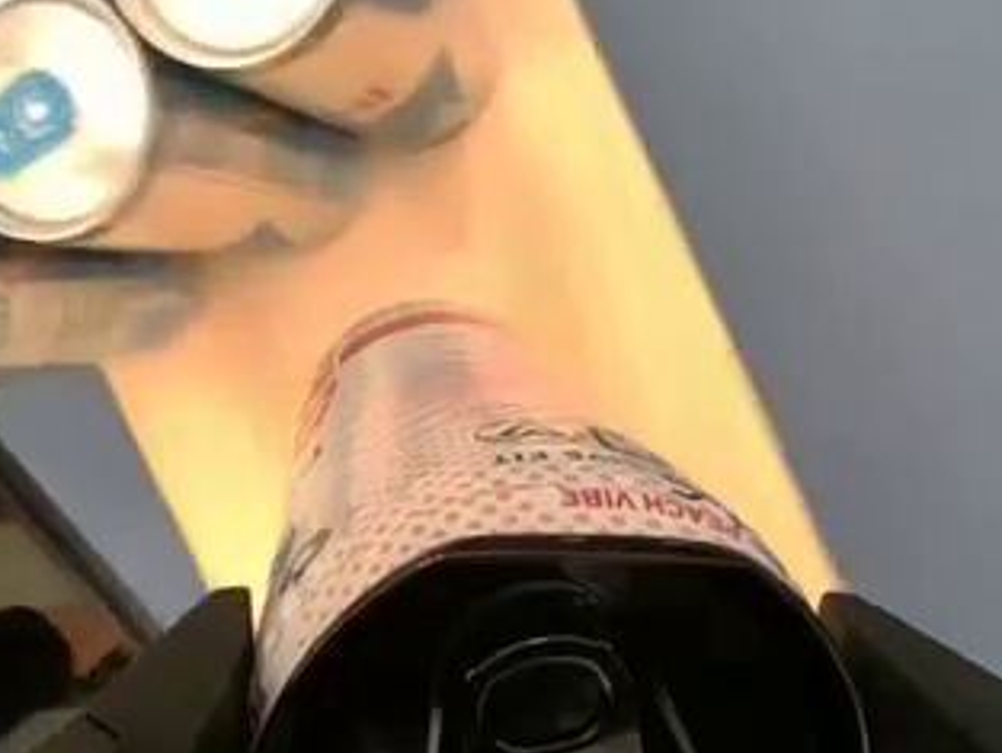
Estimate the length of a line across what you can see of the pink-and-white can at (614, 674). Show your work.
Physical span ~ 5.0 cm
Opposite edges: (254, 674), (846, 674)
Span in the image = 846 - 254 = 592 px
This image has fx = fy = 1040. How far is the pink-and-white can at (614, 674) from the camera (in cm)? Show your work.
Depth = focal length * physical span / span in the image = 1040 * 5.0 / 592 = 8.8 cm
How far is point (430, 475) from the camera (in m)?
0.10
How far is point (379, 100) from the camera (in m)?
0.25
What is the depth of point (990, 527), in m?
0.34
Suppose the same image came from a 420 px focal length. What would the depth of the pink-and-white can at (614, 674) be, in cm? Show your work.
Depth = focal length * physical span / span in the image = 420 * 5.0 / 592 = 3.5 cm
